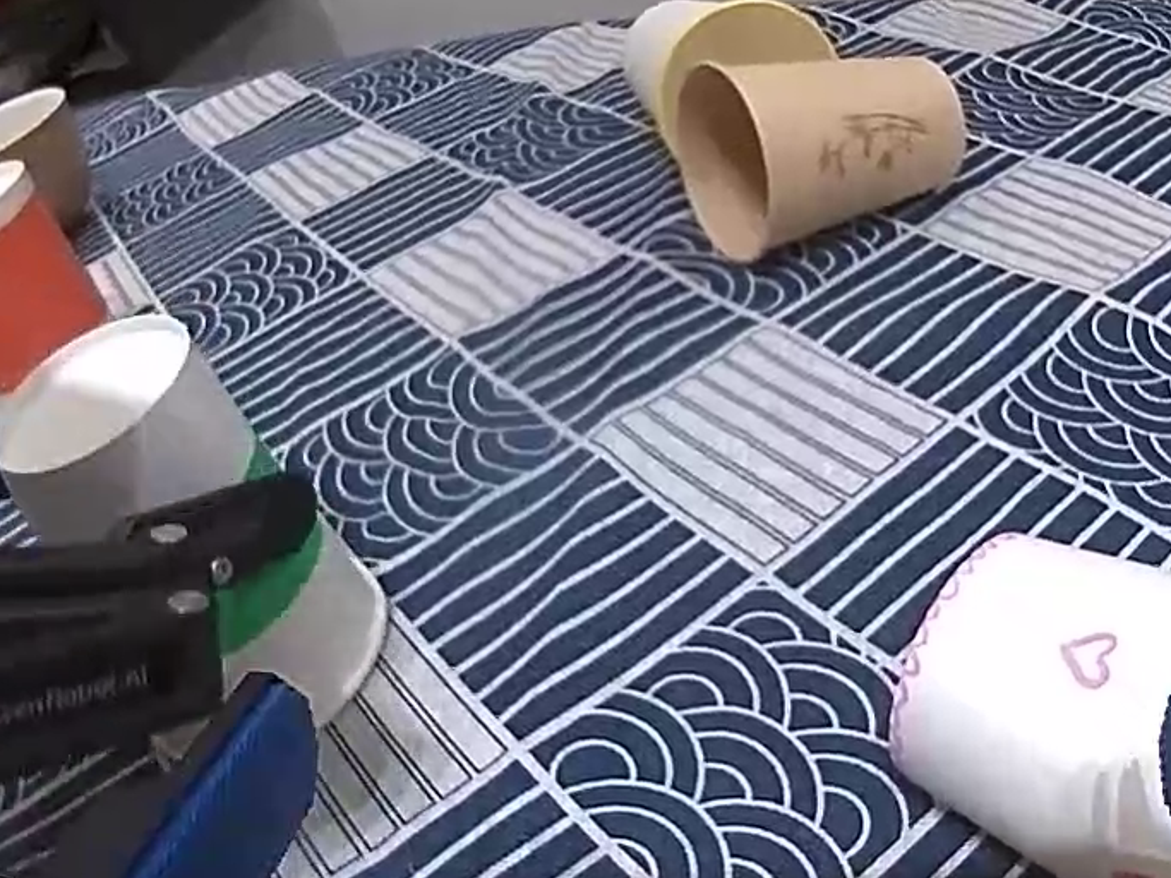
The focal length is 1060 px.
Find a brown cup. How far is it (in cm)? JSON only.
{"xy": [789, 155], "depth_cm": 33.0}
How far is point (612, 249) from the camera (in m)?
0.387
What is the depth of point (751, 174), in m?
0.390
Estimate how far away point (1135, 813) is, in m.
0.145
